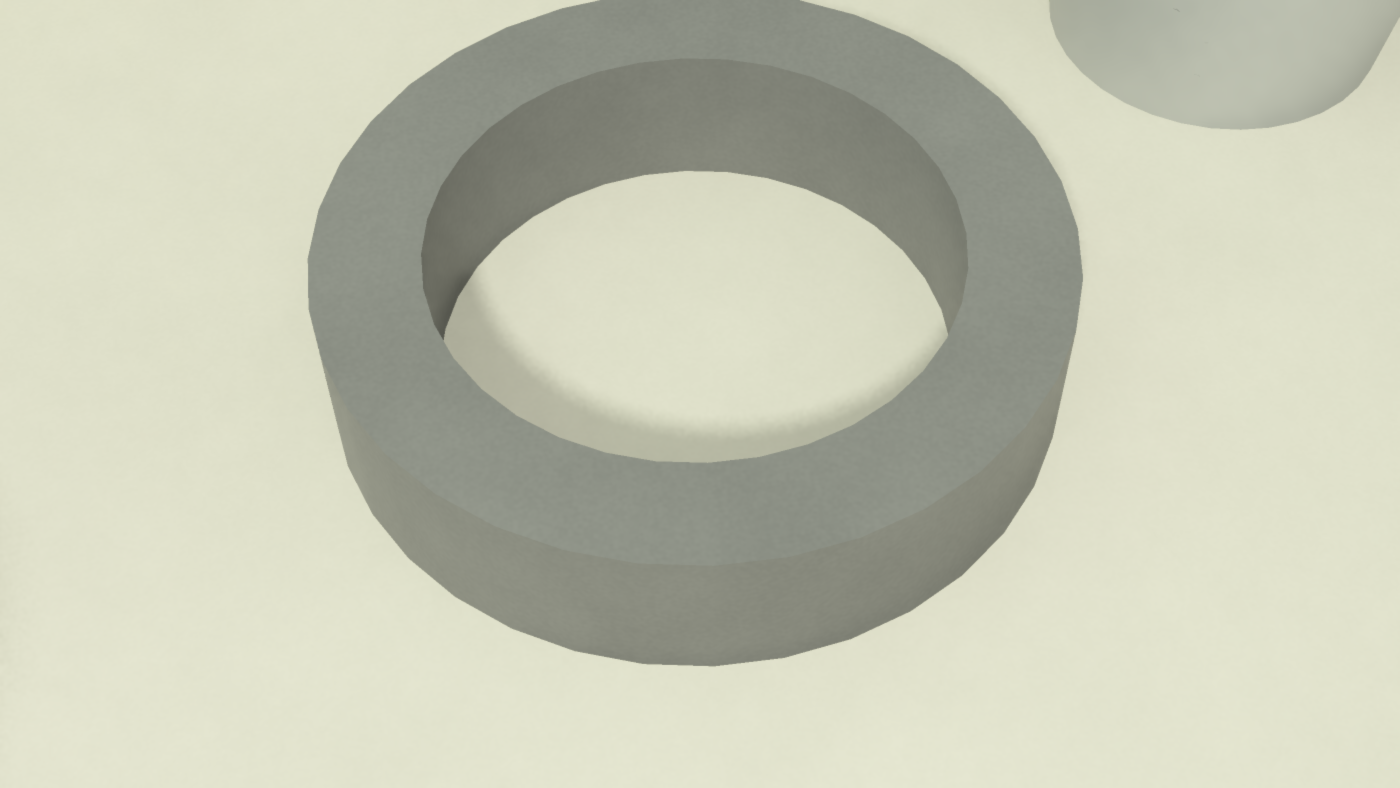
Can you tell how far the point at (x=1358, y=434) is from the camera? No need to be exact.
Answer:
284 mm.
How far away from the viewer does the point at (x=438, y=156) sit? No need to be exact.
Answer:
286 mm.
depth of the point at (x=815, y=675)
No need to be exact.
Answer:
260 mm.
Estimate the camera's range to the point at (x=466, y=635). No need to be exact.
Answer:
264 mm.
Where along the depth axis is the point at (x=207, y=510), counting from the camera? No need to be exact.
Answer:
277 mm.
